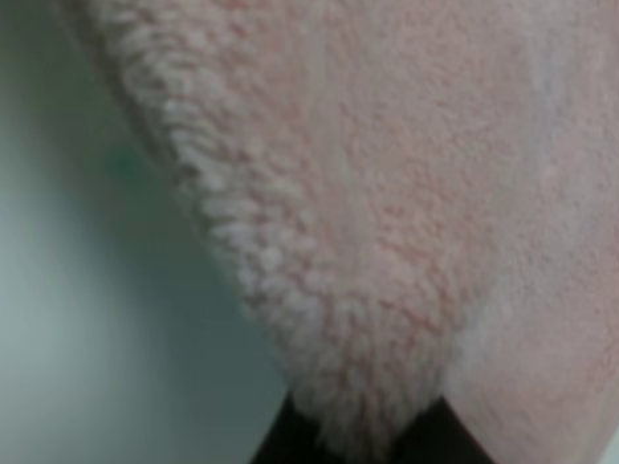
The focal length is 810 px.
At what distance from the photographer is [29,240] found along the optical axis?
0.221 metres

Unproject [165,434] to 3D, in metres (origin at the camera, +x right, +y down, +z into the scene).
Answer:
(-0.042, 0.059, 0.244)

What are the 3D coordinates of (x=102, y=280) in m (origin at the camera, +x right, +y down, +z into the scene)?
(-0.057, 0.013, 0.226)

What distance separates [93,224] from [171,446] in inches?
2.83

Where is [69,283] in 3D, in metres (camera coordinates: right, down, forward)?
(-0.065, 0.014, 0.225)

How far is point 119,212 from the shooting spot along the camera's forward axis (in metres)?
0.220

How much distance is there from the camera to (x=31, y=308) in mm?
227

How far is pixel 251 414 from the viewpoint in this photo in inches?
9.61

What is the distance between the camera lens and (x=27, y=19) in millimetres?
202

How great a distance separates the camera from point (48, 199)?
21.7 cm

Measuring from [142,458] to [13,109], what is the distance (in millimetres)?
108

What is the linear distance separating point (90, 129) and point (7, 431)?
0.092m

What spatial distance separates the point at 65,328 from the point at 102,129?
58 millimetres

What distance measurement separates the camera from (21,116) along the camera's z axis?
0.210m

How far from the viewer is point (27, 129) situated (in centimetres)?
21.1

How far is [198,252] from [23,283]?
47 mm

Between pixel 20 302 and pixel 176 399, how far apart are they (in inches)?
2.04

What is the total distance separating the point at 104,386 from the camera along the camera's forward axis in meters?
0.236
